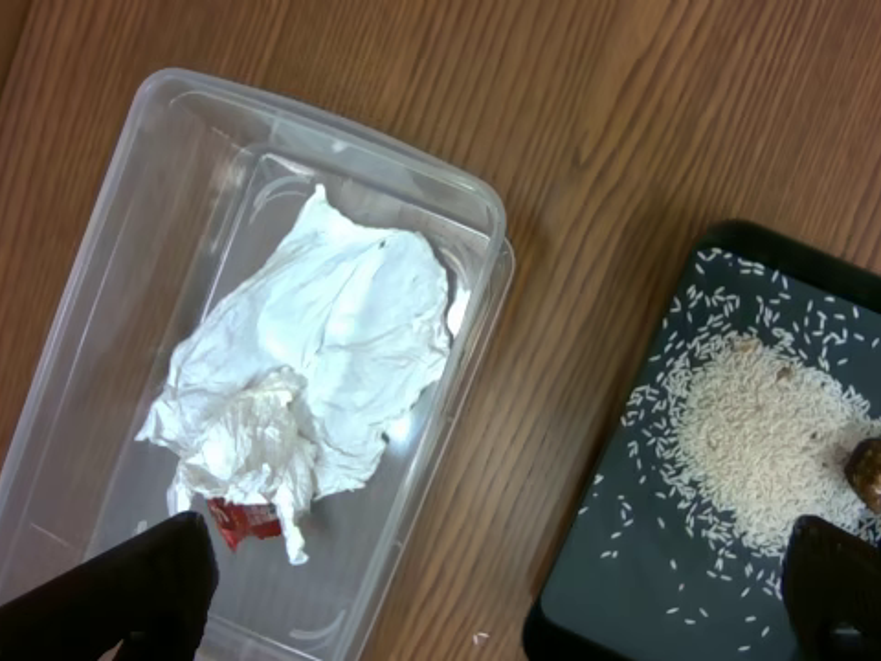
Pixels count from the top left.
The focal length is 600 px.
**Along the tool's pointing axis, how far past the tip is the black tray near (601, 617) (millimetres)?**
186 mm or so.

**Tell me how to nudge the arm so it's aiming right at the black tray near (601, 617). I need it in millimetres.**
Adjust 63 mm to the right and 241 mm down.

